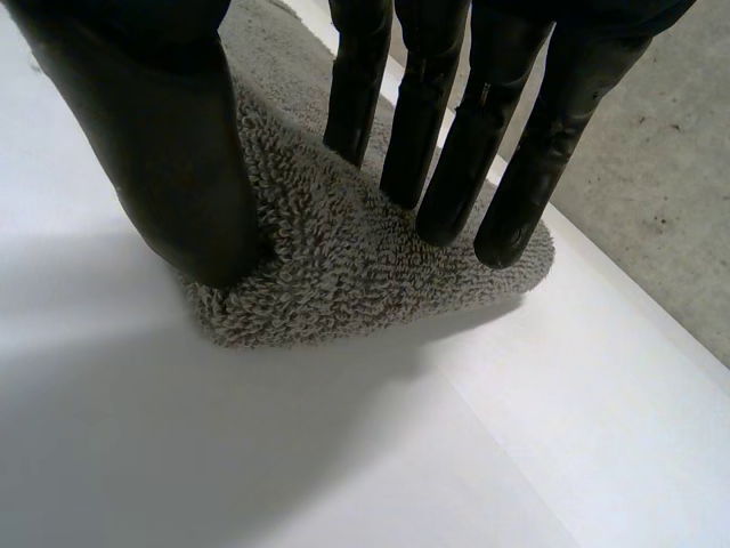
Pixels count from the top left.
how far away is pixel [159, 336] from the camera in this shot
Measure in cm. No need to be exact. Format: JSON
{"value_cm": 25}
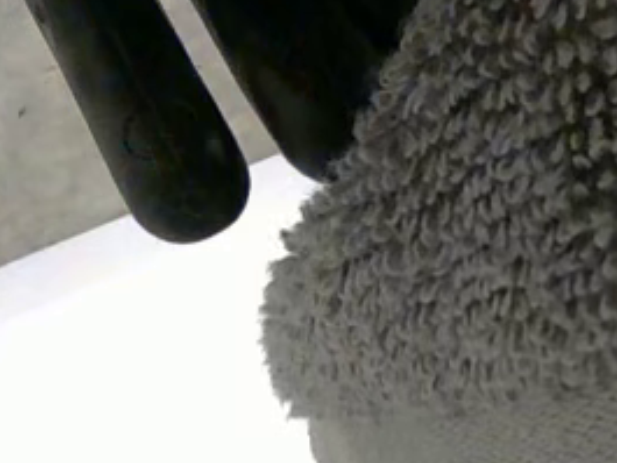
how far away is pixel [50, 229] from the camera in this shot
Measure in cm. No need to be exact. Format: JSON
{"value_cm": 72}
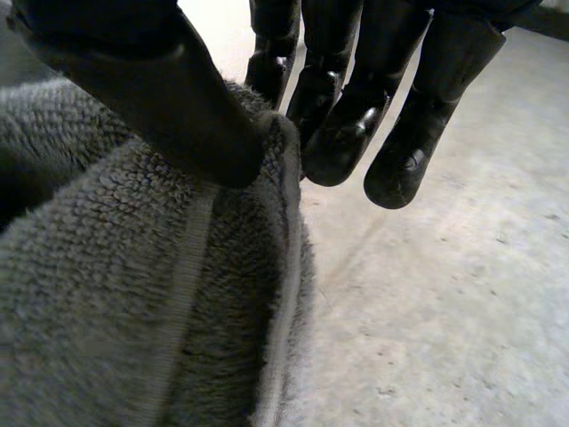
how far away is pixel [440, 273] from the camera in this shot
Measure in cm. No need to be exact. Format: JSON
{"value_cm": 69}
